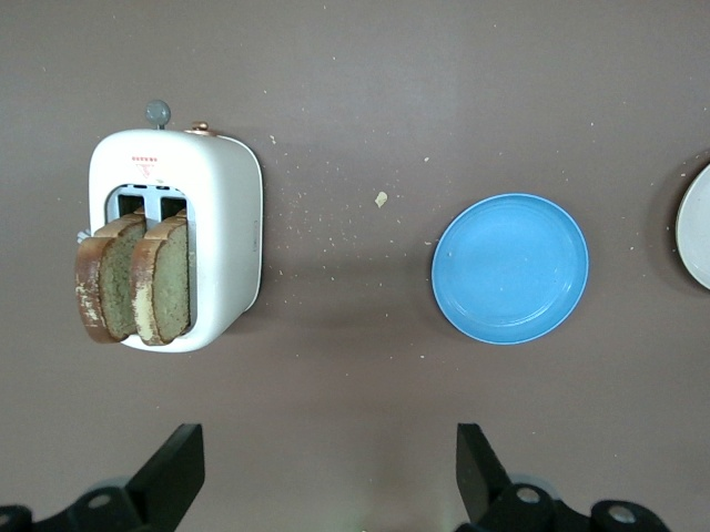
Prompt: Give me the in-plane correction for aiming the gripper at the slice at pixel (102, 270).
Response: Left by 20.0 centimetres; up by 4.5 centimetres.

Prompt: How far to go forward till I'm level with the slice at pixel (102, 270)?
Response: Approx. 19.0 centimetres.

